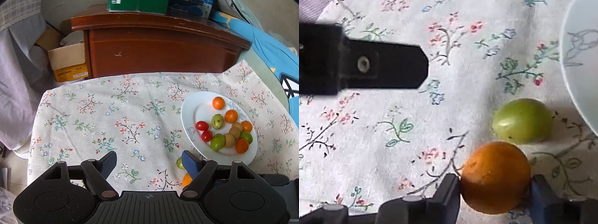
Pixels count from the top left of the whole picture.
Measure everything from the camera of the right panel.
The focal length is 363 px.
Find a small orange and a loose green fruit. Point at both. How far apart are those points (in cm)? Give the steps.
Small orange: at (496, 177), depth ≈ 13.5 cm
Loose green fruit: at (522, 121), depth ≈ 18.1 cm
Gap in the image plane ≈ 2.3 cm
Depth gap = 18.1 - 13.5 = 4.6 cm
Total distance = sqrt(gap in the image plane^2 + depth gap^2) = sqrt(2.3^2 + 4.6^2) = 5.1 cm
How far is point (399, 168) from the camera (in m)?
0.213
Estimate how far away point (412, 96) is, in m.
0.249
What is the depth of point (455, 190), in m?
0.127
